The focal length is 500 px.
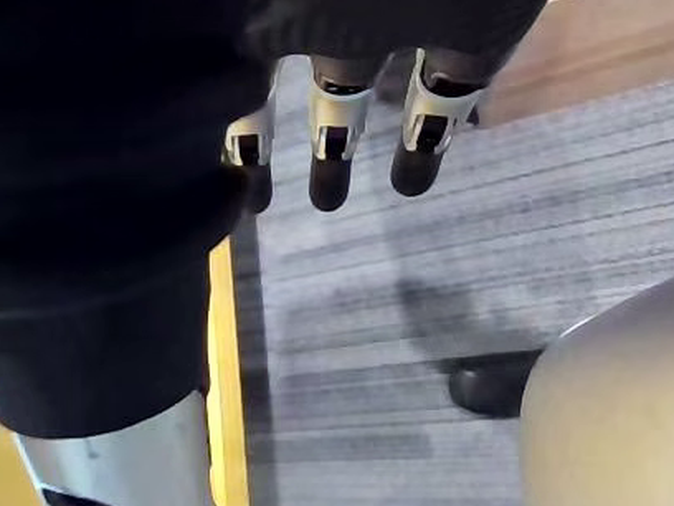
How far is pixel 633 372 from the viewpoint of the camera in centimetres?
12.0

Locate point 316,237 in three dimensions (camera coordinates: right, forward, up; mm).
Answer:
(-28, 675, 21)

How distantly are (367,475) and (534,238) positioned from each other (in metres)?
0.330

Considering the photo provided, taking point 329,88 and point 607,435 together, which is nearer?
point 607,435

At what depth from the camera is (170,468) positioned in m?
0.058

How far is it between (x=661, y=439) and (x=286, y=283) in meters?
0.578

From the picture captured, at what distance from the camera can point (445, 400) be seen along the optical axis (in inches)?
23.13

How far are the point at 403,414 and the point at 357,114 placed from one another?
0.498 metres

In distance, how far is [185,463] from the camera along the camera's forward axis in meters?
0.060

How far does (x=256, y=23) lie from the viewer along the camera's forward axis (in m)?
0.059

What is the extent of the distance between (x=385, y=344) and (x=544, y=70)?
0.327 meters

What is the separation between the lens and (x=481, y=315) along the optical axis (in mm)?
601

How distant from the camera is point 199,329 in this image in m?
0.060

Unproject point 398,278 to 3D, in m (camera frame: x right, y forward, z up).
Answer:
(0.074, 0.634, -0.032)

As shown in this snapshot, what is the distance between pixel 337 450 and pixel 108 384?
600 millimetres

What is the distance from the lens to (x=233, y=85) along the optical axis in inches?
2.18

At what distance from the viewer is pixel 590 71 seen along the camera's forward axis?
58.0 cm

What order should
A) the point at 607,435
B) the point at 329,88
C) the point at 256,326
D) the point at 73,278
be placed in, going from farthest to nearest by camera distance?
the point at 256,326, the point at 329,88, the point at 607,435, the point at 73,278

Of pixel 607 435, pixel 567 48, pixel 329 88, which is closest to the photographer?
pixel 607 435

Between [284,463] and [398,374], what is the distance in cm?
18.6

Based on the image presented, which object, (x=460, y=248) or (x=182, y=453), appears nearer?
(x=182, y=453)

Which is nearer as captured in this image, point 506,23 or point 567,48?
point 506,23

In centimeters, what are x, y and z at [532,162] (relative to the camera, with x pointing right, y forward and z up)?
(21.6, 62.6, 9.8)
